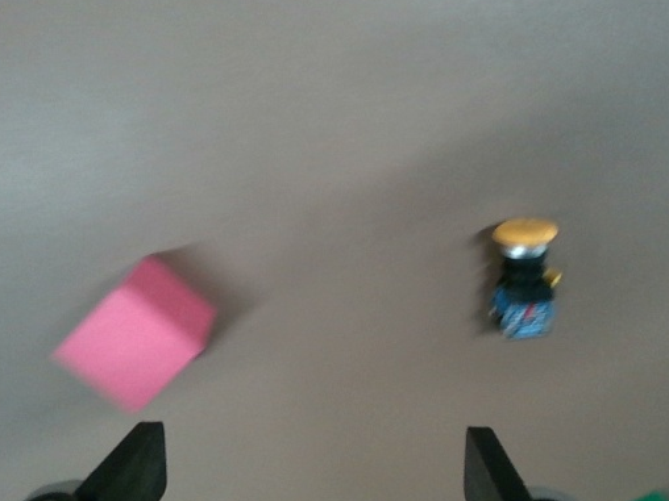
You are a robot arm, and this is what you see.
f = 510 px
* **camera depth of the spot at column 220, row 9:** 30.1 centimetres.
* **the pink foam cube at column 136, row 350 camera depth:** 29.6 centimetres.
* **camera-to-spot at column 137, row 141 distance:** 31.8 centimetres.
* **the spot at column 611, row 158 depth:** 34.6 centimetres.
